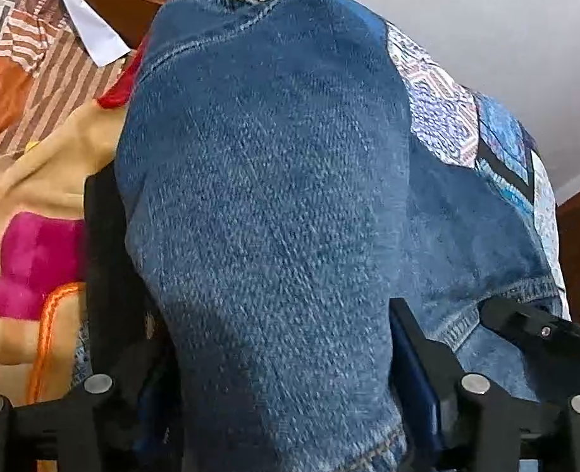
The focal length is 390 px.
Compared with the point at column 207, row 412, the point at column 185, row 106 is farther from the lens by 3.3 centimeters.
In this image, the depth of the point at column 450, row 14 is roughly 108.8 centimeters.
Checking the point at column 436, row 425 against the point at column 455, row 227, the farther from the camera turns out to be the point at column 455, row 227.
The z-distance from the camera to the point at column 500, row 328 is 17.0 centimeters.
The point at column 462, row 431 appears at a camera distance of 6.5 centimeters.
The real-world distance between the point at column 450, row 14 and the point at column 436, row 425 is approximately 138.9 centimeters.
